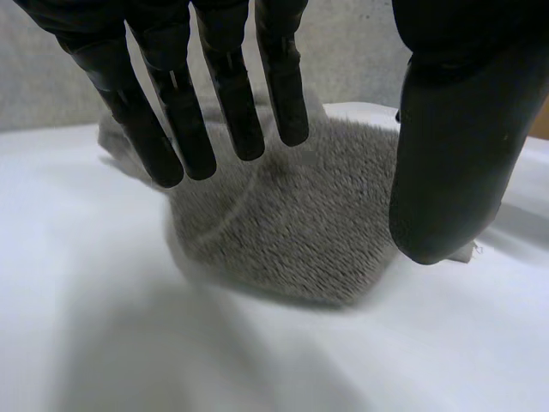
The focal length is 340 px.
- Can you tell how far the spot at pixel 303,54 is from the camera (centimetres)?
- about 79.7 cm
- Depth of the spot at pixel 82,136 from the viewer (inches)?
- about 21.7 in
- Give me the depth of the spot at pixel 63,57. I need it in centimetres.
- about 56.4 cm
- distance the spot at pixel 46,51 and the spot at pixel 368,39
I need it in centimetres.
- about 72.7 cm
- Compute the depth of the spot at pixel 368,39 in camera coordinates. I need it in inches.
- about 34.6 in
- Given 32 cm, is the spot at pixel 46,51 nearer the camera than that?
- no
